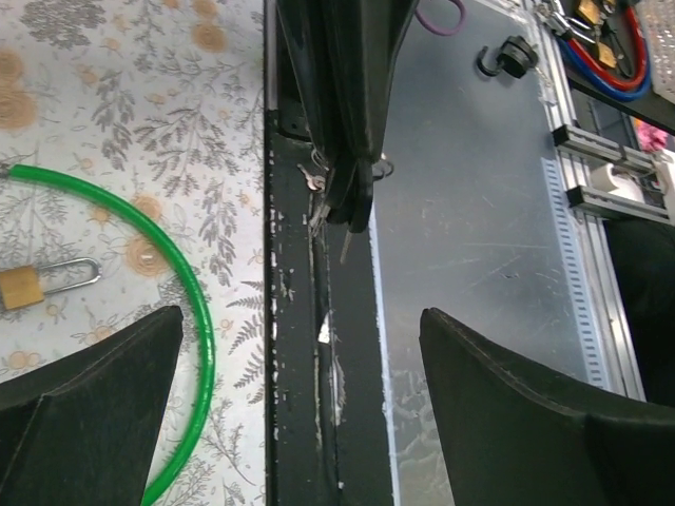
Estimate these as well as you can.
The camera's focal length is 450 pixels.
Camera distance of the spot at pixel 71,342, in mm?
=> 339 mm.
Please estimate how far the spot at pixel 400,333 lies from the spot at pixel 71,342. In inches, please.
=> 12.6 in.
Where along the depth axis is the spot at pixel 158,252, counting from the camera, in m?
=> 0.395 m.
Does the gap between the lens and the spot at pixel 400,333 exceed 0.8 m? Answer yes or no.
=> No.
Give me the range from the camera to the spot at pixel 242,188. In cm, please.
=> 45.6 cm.
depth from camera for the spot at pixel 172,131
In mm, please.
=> 436 mm.
